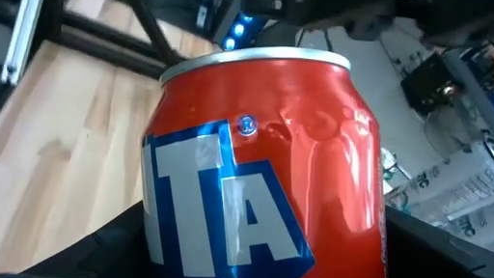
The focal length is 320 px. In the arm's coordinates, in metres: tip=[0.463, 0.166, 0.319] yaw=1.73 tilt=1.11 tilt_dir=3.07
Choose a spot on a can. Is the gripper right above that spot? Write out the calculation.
Can: at (261, 143)
Going straight down, the gripper lands at: (270, 210)
Gap right in the image ≈ -0.025 m
Gap up in the image ≈ -0.011 m, ignoring height (the point only appears above the landing spot because of the viewpoint)
Image right, in the arm's axes = (cos(yaw), sin(yaw)) = (cos(1.73), sin(1.73)) = (-0.159, 0.987)
Image up, in the arm's axes = (-sin(yaw), cos(yaw)) = (-0.987, -0.159)
Move = gap right × image right + gap up × image up = -0.025 × (-0.159, 0.987) + (-0.011) × (-0.987, -0.159) = (0.015, -0.023) m
Goal = tip + move = (0.463, 0.166) + (0.015, -0.023) = (0.478, 0.143) m
Length of the move = √(0.015² + (-0.023)²) = 0.027 m
Lined up (within 0.02 m)? 0.027 ≥ 0.02, so no
